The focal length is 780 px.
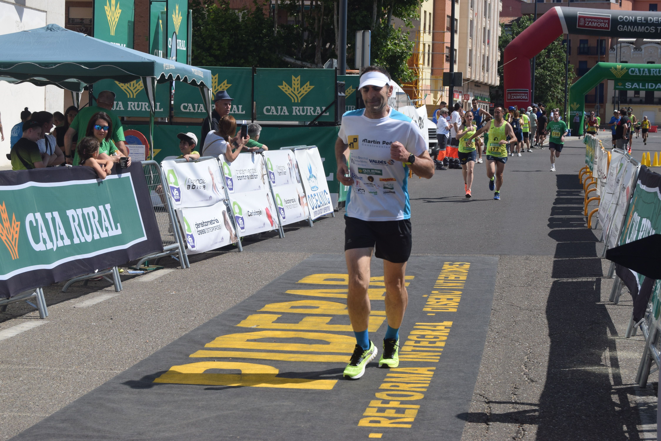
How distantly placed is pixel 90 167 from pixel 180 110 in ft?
35.2

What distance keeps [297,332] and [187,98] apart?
12.7 metres

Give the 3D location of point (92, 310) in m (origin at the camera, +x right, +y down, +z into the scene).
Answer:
(-2.23, 0.85, 7.27)

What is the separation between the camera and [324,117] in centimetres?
1691

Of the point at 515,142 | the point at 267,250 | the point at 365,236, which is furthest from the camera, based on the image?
the point at 515,142

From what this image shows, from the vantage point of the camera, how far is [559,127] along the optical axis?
2528cm

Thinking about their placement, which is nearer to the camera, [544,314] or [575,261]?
[544,314]

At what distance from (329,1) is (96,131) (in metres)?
28.3

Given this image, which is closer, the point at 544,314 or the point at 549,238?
the point at 544,314

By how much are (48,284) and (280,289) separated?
235 cm

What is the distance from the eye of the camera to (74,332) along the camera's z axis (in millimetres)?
6500

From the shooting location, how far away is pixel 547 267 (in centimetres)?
941

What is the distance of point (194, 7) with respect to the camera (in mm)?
39938

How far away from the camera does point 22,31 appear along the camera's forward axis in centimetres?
1145

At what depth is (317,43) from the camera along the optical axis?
121ft

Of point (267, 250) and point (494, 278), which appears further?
point (267, 250)

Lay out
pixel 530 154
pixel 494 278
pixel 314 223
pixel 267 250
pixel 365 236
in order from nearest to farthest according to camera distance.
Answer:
pixel 365 236
pixel 494 278
pixel 267 250
pixel 314 223
pixel 530 154

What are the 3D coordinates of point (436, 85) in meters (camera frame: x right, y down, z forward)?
(8.85, -11.28, 64.69)

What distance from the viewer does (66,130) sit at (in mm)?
12125

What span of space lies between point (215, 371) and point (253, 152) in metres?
6.39

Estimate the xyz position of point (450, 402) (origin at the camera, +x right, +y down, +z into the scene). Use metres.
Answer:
(0.74, 1.12, 4.75)

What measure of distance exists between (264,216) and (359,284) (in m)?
6.38

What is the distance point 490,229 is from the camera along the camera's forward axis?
12.5m
